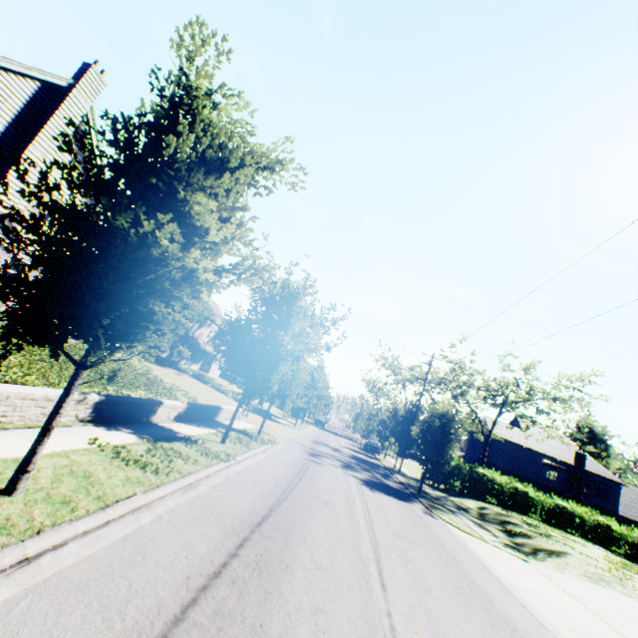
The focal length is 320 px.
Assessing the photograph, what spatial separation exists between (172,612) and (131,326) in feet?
11.4

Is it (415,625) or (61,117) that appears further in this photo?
(61,117)

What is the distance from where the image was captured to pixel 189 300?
199 inches

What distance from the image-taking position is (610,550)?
29.0 meters

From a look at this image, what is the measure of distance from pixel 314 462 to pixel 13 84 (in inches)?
866

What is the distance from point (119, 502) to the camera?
5.18 meters

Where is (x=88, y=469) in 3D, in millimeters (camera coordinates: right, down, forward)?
(-4273, 2778, 5906)

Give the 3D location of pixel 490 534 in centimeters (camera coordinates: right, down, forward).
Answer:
(876, 1099, 1625)

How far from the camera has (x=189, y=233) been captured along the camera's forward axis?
16.5 ft

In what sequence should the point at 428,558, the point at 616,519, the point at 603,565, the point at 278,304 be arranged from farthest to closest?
the point at 616,519 > the point at 603,565 > the point at 278,304 > the point at 428,558

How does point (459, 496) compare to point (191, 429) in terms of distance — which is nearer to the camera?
point (191, 429)

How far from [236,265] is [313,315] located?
4288cm

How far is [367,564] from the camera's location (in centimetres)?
689

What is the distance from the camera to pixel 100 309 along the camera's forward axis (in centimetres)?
401

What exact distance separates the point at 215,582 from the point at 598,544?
131ft

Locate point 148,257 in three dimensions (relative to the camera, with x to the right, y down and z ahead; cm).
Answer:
(-256, -92, 478)

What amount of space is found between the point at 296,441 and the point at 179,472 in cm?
1653

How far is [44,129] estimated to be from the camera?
14422 mm

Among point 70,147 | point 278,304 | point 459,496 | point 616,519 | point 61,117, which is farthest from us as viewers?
point 616,519

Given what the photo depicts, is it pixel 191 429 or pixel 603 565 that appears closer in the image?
pixel 191 429

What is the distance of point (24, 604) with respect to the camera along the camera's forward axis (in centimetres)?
300

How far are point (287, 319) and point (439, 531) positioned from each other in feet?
34.2

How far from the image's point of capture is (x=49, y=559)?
3.64 metres
